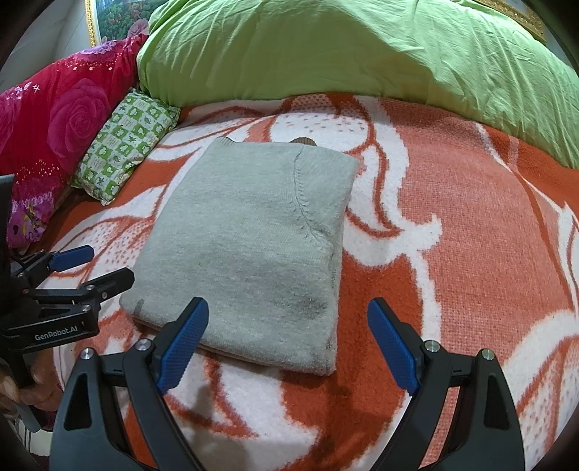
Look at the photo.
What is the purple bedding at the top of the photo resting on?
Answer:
It's green, not purple; it's on the bed.
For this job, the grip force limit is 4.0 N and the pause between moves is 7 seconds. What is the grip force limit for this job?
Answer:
4.0 N
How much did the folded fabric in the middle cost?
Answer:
The photo can't show its price.
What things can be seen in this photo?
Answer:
Folded grey fabric, patterned bedspread, green bedding, pillows or cushions, black-and-blue gripper parts, part of a hand.
Please identify which of the orange-and-white blanket at pixel [452, 224] and the spot at pixel [328, 334] is nearest the camera.
Answer:
The spot at pixel [328, 334].
Give me the range from the camera to the point at pixel [249, 250].
Answer:
197 mm.
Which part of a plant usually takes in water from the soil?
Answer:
The roots
